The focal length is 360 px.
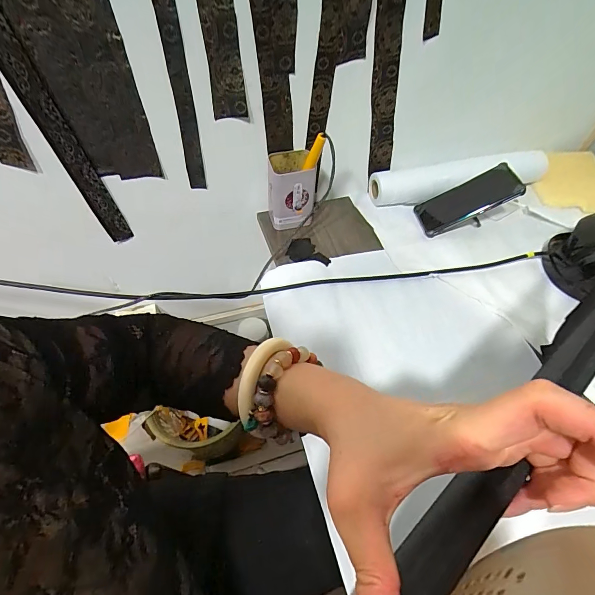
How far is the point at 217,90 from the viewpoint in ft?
1.776

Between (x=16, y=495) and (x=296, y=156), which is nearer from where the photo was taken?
(x=16, y=495)

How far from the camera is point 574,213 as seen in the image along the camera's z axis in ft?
2.222

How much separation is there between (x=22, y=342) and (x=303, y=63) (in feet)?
1.572

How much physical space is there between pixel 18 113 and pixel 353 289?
0.517 meters

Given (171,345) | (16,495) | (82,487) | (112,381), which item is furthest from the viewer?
(171,345)

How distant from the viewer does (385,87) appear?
566mm

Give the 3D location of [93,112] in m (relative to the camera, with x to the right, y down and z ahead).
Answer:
(-0.267, -0.242, 0.468)

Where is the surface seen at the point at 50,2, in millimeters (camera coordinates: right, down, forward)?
(-271, -324, 393)

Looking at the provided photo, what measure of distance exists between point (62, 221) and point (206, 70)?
0.338 meters

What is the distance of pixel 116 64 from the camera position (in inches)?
18.14

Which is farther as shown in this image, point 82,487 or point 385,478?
point 82,487

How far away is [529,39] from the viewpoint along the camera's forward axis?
23.66 inches

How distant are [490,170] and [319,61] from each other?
35.2 centimetres

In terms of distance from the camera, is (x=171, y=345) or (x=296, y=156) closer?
(x=171, y=345)

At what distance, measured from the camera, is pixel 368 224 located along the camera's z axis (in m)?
0.660

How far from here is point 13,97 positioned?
17.63 inches

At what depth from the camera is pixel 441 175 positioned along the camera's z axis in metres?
0.660

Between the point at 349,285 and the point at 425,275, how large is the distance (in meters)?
0.124

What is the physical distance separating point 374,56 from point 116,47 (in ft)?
1.145

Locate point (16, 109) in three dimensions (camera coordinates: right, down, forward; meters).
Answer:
(-0.360, -0.241, 0.458)

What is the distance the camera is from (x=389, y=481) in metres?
0.171

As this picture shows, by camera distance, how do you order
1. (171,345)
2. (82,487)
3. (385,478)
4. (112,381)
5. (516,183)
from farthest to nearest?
1. (516,183)
2. (171,345)
3. (112,381)
4. (82,487)
5. (385,478)
